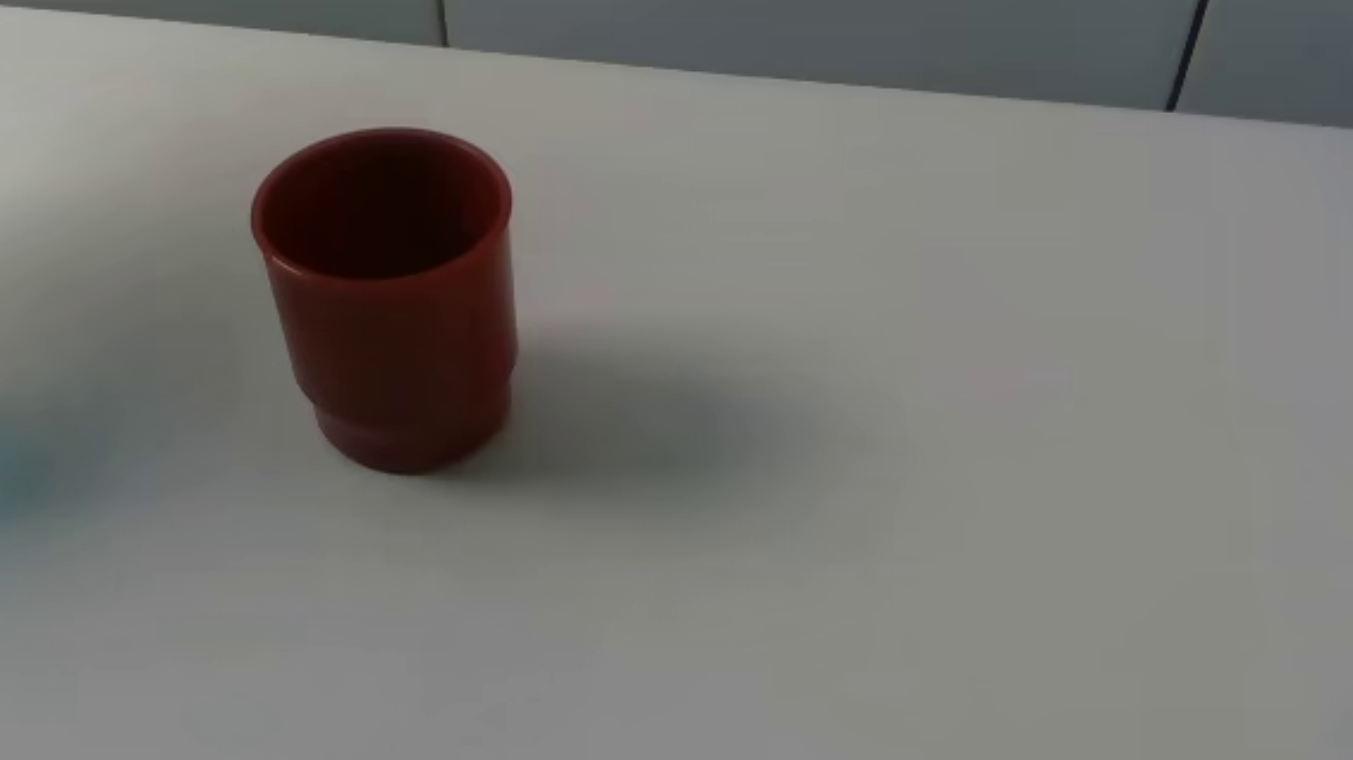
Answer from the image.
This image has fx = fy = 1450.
**Question:** gripper aperture needed for the red cup @ (388, 302)?
[A] 0.111 meters
[B] 0.068 meters
[C] 0.181 meters
[D] 0.295 meters
**Answer:** [B] 0.068 meters

**Question:** Please tell me how long the red cup @ (388, 302) is.
[A] 0.103 meters
[B] 0.036 meters
[C] 0.176 meters
[D] 0.061 meters
**Answer:** [A] 0.103 meters

**Question:** Report the depth value at the red cup @ (388, 302).
[A] 0.228 meters
[B] 0.396 meters
**Answer:** [B] 0.396 meters

